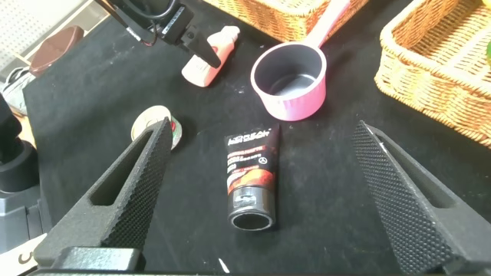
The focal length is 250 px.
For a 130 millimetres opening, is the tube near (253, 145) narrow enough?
yes

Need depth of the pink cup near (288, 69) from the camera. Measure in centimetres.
34.4 centimetres

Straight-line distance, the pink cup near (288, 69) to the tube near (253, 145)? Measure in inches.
4.9 inches

